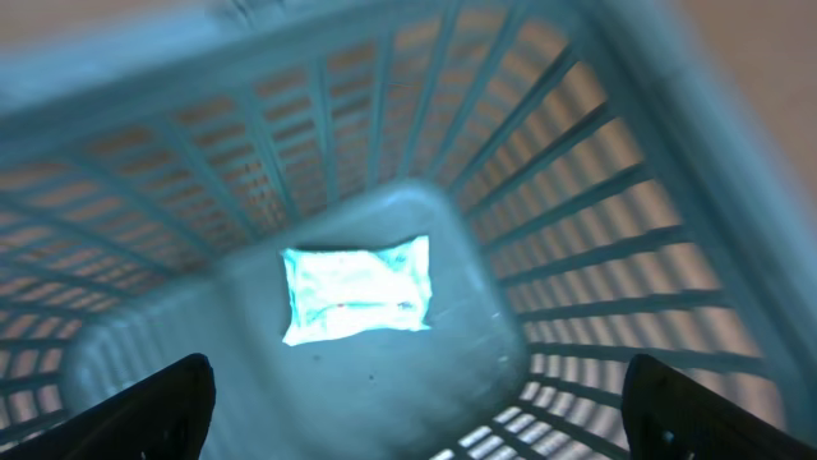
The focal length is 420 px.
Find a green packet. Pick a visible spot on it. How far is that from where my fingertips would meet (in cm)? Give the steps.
Where the fingertips would meet: pixel (405, 378), depth ~ 9.5 cm
Green packet: pixel (359, 289), depth ~ 35.8 cm
Forward = object depth - fingertip depth = 35.8 - 9.5 = 26.3 cm
Right of the fingertips ~ -4.3 cm
Down from the fingertips ~ 1.6 cm
Straight-line distance = sqrt(forward**2 + right**2 + down**2) = sqrt(26.3**2 + (-4.3)**2 + 1.6**2) = 26.7 cm
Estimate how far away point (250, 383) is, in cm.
34.9
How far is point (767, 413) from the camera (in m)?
0.186
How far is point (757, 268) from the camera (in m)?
0.173
